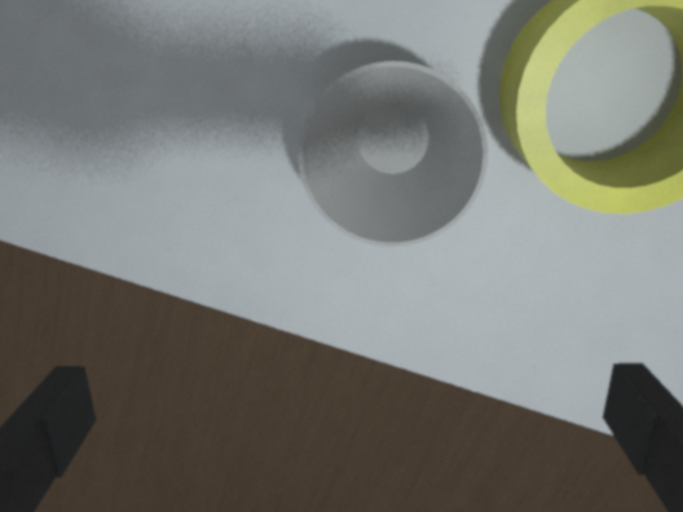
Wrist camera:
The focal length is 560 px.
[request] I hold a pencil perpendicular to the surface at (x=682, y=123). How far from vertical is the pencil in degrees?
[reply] 90°
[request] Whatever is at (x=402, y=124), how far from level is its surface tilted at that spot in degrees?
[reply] 0°
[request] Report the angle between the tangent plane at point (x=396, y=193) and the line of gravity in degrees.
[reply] 28°
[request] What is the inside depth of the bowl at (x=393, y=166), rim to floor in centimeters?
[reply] 4 centimetres
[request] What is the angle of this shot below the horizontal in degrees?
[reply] 65°
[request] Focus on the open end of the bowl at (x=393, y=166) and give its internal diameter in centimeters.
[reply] 8 centimetres
